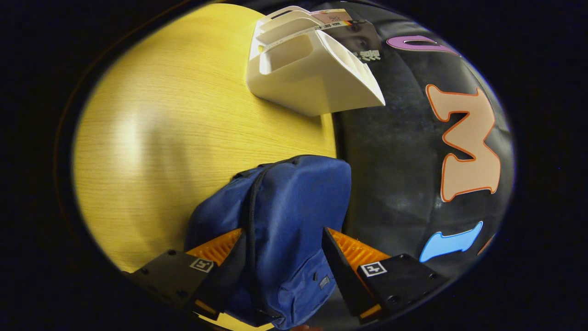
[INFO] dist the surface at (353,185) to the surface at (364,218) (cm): 12.3
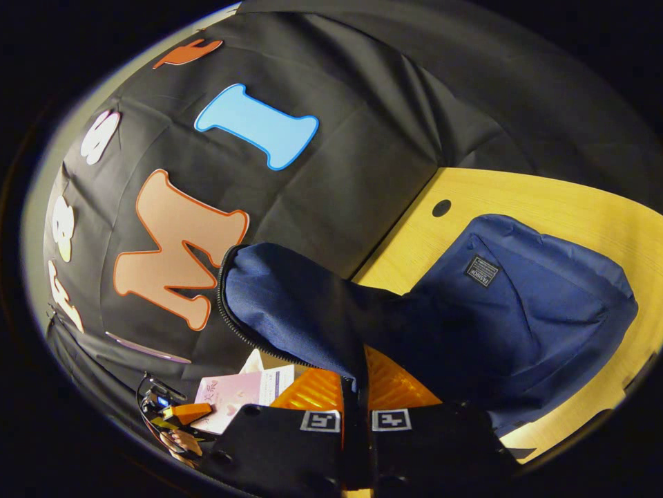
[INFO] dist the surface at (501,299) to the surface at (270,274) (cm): 22.7
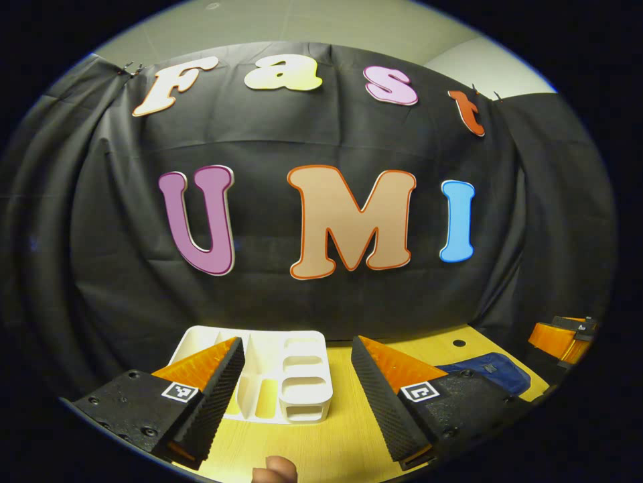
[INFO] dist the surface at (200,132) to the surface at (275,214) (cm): 34.5
